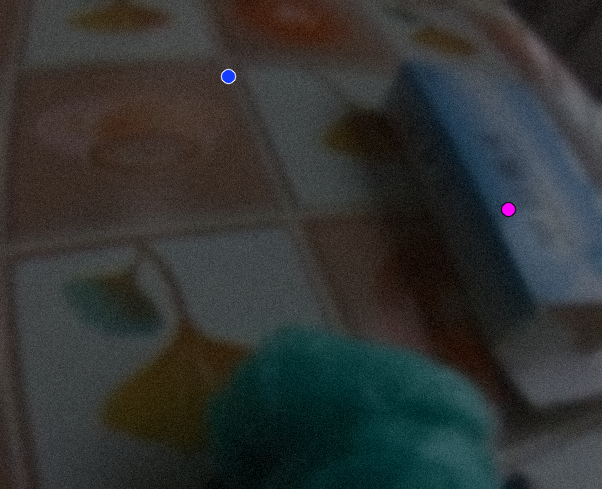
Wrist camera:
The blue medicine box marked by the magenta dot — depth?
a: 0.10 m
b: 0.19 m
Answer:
b: 0.19 m
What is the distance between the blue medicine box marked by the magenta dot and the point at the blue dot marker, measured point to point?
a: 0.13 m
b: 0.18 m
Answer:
a: 0.13 m
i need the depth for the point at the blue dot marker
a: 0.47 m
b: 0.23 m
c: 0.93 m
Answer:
b: 0.23 m
